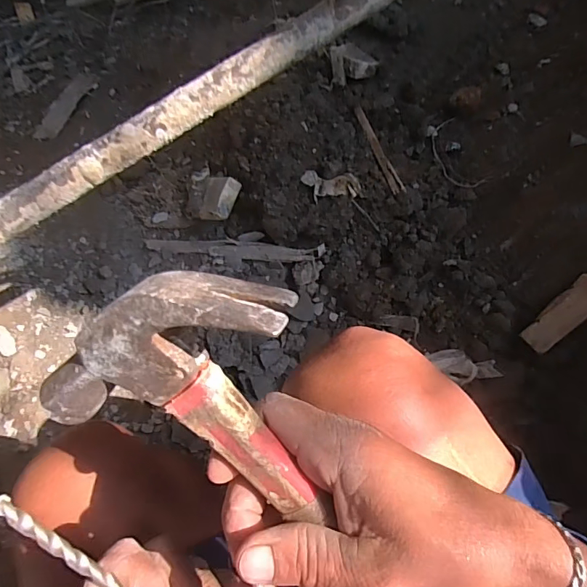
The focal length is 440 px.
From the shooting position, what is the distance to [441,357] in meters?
0.623

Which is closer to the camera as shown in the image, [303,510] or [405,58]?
[303,510]

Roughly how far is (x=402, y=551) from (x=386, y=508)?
0.017 meters

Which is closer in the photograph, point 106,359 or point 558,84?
point 106,359

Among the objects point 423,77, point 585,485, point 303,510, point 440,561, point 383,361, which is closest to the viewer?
point 440,561

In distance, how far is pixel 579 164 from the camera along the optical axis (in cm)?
59.6

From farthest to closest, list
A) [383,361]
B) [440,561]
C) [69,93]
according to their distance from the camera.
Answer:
1. [69,93]
2. [383,361]
3. [440,561]

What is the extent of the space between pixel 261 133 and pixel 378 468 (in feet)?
1.759

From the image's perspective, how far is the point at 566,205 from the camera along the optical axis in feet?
1.971

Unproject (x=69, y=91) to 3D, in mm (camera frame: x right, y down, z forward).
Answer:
(-482, -436, 944)

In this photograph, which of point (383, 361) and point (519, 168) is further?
point (519, 168)

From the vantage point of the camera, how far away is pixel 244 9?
825mm

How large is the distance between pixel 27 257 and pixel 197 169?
34.3 centimetres

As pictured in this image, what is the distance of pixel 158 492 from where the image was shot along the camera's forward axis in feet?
1.104

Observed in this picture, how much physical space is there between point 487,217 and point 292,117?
0.315 m

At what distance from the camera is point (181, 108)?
307 mm

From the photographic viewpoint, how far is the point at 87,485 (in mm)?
328

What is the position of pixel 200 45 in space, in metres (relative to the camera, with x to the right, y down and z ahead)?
(-0.173, -0.463, 0.818)

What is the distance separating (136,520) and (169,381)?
0.198 meters

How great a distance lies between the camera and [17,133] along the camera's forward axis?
918 millimetres

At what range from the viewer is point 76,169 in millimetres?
303

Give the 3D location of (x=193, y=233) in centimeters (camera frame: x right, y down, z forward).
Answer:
(-16.3, -9.8, 71.6)

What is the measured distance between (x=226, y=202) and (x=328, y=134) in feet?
0.576
